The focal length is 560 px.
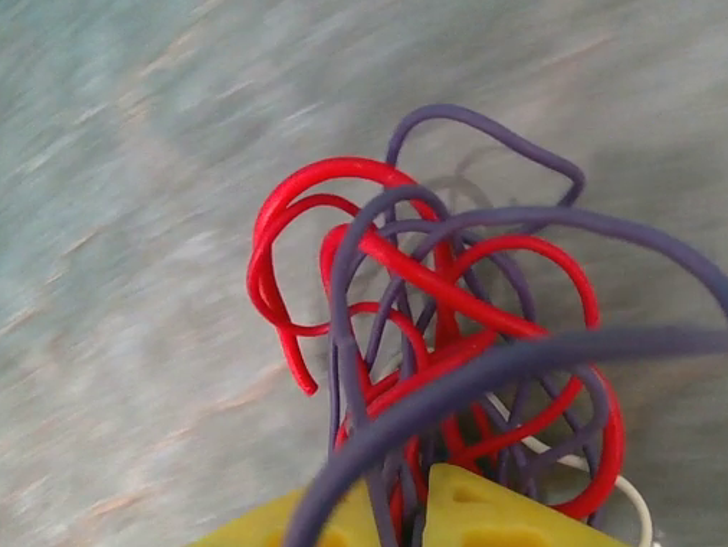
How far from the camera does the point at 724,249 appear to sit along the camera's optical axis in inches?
3.21

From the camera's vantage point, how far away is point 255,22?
11.3cm

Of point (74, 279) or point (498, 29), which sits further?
point (74, 279)

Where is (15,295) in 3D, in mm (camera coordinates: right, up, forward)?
(-91, -6, 153)

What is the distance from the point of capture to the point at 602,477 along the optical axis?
8.3 centimetres

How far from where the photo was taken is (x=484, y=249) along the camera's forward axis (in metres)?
0.088

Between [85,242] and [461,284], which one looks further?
[85,242]

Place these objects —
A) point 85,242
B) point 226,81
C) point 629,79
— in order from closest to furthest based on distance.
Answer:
point 629,79, point 226,81, point 85,242

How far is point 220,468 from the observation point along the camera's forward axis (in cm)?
12.9

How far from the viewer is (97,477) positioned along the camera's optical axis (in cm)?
14.8

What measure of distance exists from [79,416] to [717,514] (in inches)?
5.65

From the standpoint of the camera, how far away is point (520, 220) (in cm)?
9.1

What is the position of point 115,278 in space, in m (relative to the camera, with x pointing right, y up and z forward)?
(-0.058, -0.001, 0.137)

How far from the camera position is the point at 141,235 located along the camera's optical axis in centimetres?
13.2

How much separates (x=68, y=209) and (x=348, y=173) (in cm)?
8.6

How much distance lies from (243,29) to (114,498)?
0.117m

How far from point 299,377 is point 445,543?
5.4cm

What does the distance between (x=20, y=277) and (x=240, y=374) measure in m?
0.071

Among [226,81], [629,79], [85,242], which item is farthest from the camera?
[85,242]

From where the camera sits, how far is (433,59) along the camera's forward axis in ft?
0.322

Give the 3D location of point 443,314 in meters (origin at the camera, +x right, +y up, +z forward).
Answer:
(0.013, -0.007, 0.092)

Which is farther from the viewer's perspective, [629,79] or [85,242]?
[85,242]

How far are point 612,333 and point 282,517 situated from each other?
5.8 centimetres
